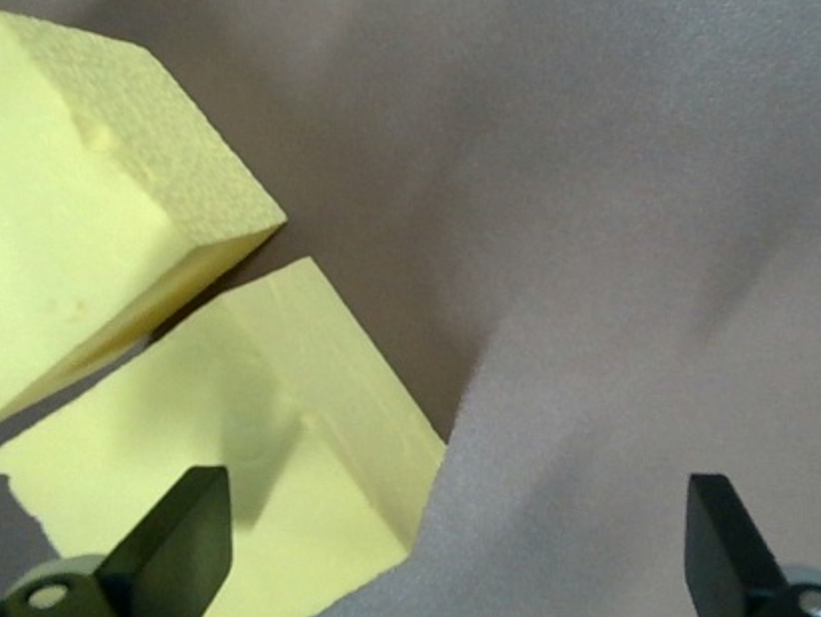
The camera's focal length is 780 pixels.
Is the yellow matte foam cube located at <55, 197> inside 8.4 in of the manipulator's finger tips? Yes
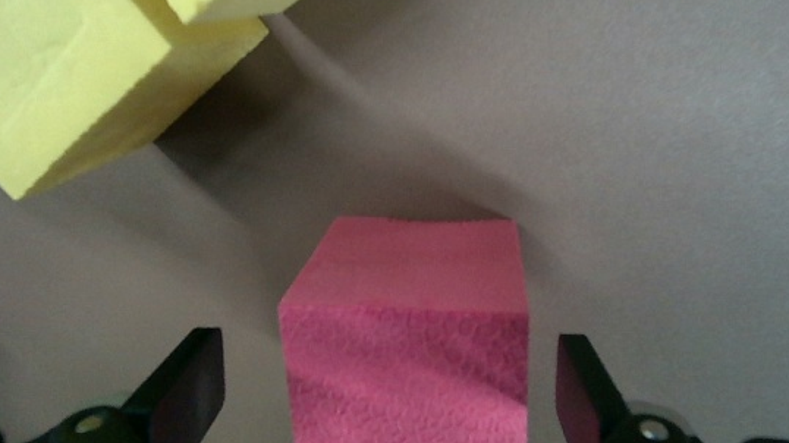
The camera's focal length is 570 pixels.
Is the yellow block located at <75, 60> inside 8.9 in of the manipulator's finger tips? Yes
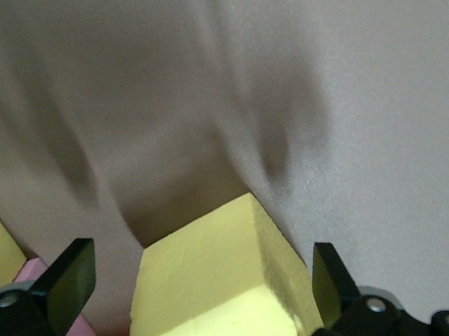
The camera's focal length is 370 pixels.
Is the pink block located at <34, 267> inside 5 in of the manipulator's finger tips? Yes
